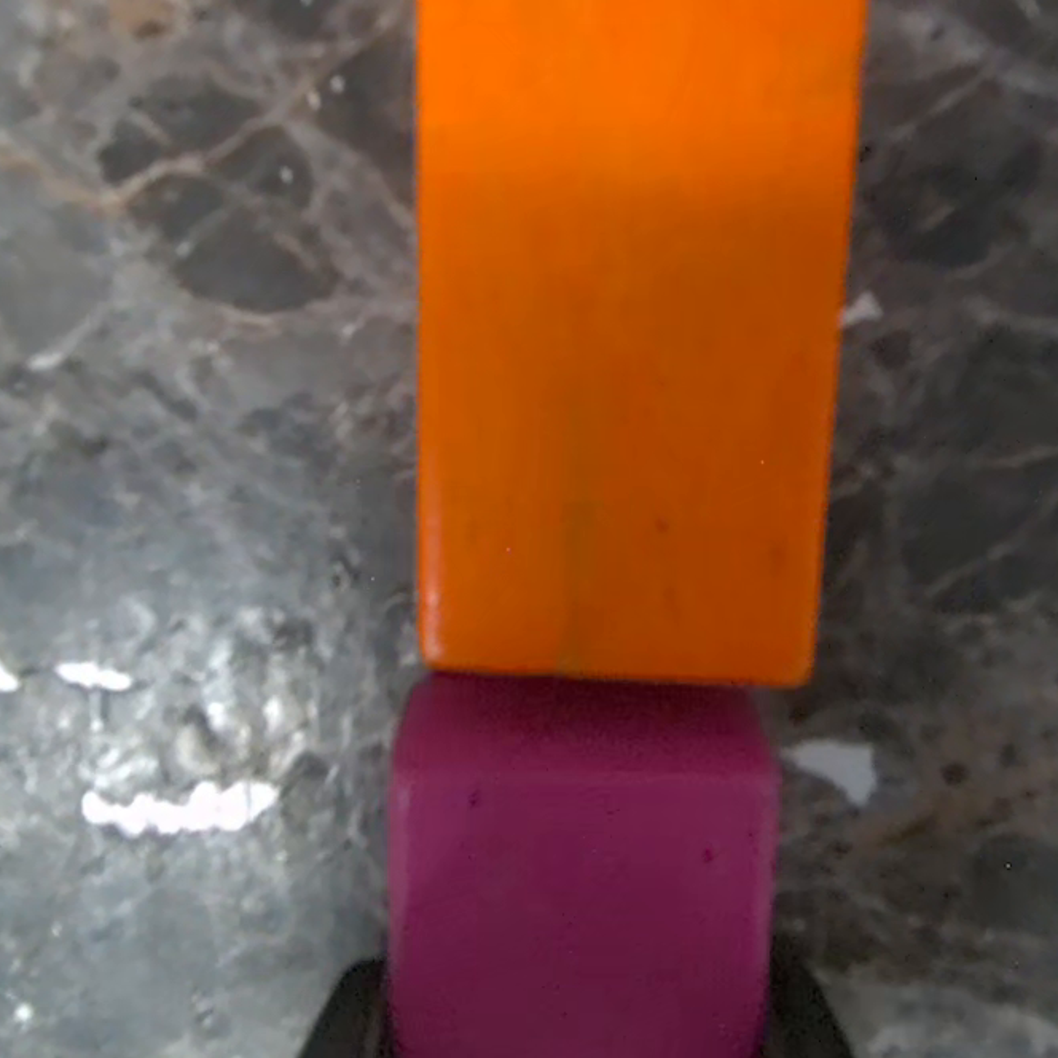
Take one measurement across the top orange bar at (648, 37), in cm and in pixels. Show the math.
Physical size ≈ 2.8 cm
Opposite edges: (421, 28), (858, 47)
Apparent size = √((858 - 421)² + (47 - 28)²) = 437 px
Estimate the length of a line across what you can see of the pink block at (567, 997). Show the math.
Physical size ≈ 2.8 cm
Opposite edges: (389, 997), (762, 997)
Apparent size = 762 - 389 = 373 px
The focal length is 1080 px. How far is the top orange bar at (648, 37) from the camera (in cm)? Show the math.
Depth = focal length × physical size / apparent size = 1080 × 2.8 / 437 = 6.9 cm
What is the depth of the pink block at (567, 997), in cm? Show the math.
Depth = focal length × physical size / apparent size = 1080 × 2.8 / 373 = 8.1 cm
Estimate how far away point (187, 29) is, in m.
0.083
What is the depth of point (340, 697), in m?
0.094
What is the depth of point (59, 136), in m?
0.085
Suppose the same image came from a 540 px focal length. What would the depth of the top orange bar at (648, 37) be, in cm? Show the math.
Depth = focal length × physical size / apparent size = 540 × 2.8 / 437 = 3.5 cm
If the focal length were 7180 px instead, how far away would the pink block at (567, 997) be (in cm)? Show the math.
Depth = focal length × physical size / apparent size = 7180 × 2.8 / 373 = 53.9 cm
